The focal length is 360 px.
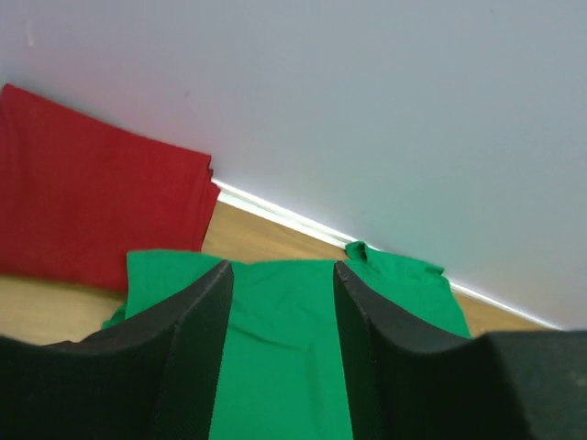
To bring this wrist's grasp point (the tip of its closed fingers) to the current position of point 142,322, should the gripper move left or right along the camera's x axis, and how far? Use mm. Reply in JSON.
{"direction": "left", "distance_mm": 30}

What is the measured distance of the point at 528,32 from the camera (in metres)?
0.314

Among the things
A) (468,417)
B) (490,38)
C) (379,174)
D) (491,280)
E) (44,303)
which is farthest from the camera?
(491,280)

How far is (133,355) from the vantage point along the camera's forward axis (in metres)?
0.060

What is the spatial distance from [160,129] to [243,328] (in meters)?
0.288

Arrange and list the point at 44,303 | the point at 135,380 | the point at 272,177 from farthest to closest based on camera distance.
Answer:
the point at 272,177 → the point at 44,303 → the point at 135,380

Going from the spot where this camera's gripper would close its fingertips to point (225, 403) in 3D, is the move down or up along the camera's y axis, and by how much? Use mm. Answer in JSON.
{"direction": "down", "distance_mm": 191}

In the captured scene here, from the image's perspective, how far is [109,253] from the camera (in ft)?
1.293

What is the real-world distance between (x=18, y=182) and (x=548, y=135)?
59.1 cm

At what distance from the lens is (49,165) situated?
0.413m

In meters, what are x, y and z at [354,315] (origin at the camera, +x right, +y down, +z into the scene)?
(0.015, 0.024, 0.095)

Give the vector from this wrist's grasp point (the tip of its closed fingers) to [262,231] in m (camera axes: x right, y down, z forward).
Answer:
(-0.044, -0.008, 0.399)

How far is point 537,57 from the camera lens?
0.330 m

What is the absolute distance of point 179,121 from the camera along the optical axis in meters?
0.469

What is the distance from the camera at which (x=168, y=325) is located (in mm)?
82

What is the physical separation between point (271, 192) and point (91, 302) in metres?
0.285

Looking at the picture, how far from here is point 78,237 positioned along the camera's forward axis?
15.37 inches

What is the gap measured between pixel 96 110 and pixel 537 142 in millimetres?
549

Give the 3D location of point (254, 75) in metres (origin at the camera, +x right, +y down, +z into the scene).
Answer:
(-0.046, -0.165, 0.396)

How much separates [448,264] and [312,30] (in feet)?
1.594

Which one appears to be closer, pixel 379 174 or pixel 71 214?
pixel 71 214

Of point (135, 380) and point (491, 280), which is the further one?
point (491, 280)

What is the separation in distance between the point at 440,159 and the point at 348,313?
1.321 feet

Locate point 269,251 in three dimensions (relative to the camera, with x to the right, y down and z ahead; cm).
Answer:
(-4.0, 4.1, 53.7)

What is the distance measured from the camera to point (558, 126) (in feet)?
1.266

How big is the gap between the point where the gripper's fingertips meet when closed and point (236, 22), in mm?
299

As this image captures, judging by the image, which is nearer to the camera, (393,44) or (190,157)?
(393,44)
